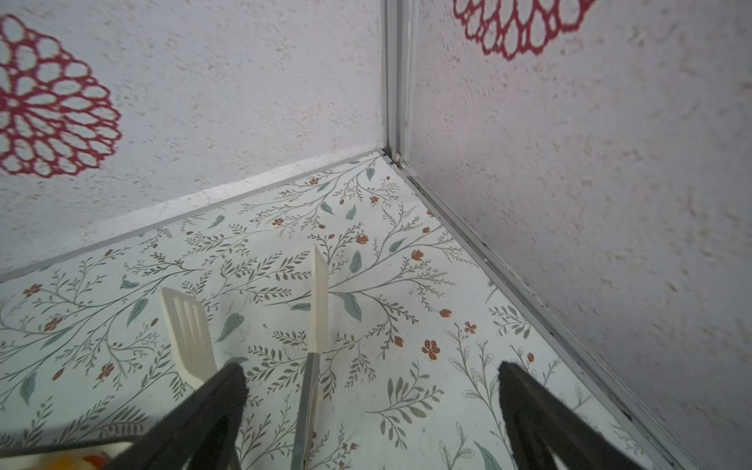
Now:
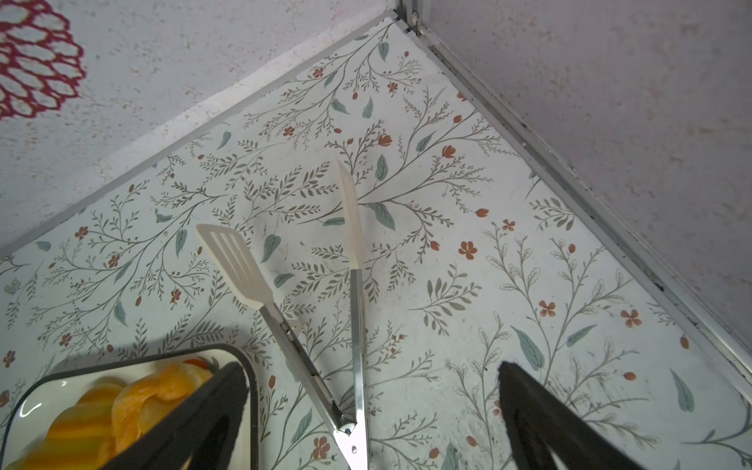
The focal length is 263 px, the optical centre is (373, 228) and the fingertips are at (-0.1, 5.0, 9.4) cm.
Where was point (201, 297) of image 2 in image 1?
[136, 376]
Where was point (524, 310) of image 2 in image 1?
[487, 423]
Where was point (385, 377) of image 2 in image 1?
out of view
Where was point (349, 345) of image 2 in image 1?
[290, 452]
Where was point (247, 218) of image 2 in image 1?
[215, 294]
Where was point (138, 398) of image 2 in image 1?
out of view
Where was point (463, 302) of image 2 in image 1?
[424, 408]
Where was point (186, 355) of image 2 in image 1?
[86, 449]
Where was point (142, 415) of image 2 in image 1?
out of view
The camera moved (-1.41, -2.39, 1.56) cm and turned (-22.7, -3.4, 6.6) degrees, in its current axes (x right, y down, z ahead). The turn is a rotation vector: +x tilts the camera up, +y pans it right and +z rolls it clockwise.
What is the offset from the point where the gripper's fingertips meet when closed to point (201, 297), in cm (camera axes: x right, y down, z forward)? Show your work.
Match in image 1: (136, 376)
Lens distortion: small, but non-square pixels can throw off triangulation
Estimated depth ≈ 28.7 cm
Right of the camera ≈ -18.8 cm
Down from the camera ≈ 7.1 cm
Offset = (right, down, depth) - fingertips = (-18.8, 7.1, 28.7) - (-0.1, 5.0, 9.4) = (-18.7, 2.1, 19.3) cm
Would closing now pinch that exact spot? no
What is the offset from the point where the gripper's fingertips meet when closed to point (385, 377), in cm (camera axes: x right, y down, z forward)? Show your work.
Match in image 1: out of view, so can't triangulate
Estimated depth ≈ 23.3 cm
Right of the camera ≈ 1.1 cm
Down from the camera ≈ 12.4 cm
Offset = (right, down, depth) - fingertips = (1.1, 12.4, 23.3) - (-0.1, 5.0, 9.4) = (1.2, 7.4, 13.9) cm
Would closing now pinch that exact spot? no
